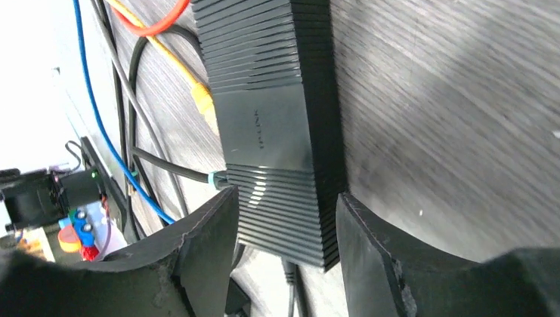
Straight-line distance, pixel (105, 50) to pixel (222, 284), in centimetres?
39.0 cm
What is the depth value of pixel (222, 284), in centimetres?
11.8 cm
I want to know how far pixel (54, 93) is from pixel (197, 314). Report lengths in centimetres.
86.4 cm
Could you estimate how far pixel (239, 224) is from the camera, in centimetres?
19.3 cm
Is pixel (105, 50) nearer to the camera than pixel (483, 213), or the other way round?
Pixel (483, 213)
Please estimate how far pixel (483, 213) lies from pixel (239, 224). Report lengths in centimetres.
12.5 cm
